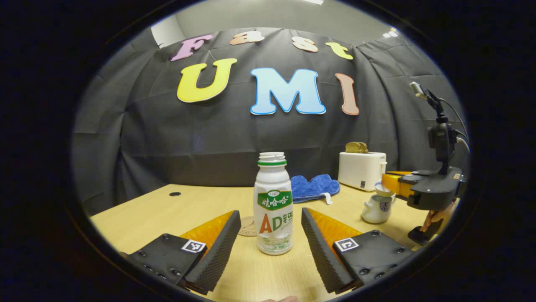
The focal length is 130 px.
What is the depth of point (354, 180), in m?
0.454
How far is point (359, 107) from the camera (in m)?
0.601
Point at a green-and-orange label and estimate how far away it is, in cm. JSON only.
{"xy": [274, 199], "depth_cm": 15.8}
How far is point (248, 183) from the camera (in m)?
0.584
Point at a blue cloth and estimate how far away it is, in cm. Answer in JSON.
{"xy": [307, 190], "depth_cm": 41.2}
